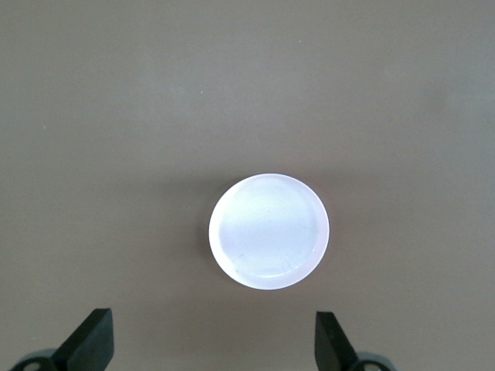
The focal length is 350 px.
Question: I need the distance from the fingertips to the pale pink plate @ (268, 231). (Unit: centimetres) Return JSON.
Answer: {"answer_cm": 38.7}

